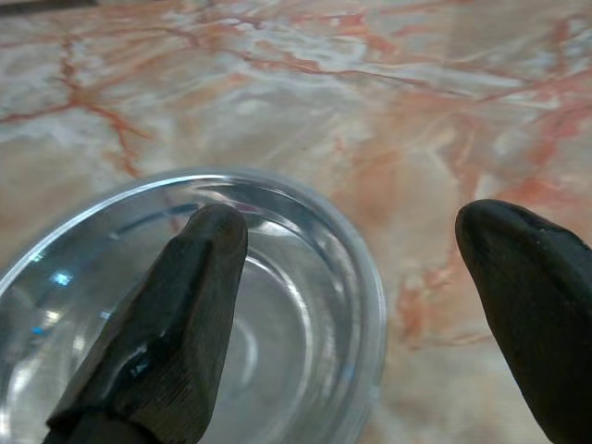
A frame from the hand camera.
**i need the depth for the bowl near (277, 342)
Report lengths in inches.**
I'd estimate 6.5 inches.

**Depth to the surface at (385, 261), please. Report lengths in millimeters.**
About 193 millimeters.

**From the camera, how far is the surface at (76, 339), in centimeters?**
It's 16.5 centimeters away.

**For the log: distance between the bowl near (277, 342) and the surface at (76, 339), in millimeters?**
roughly 91 millimeters

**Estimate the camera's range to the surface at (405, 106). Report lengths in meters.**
0.302 meters.

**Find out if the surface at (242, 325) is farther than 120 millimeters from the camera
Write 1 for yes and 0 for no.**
1

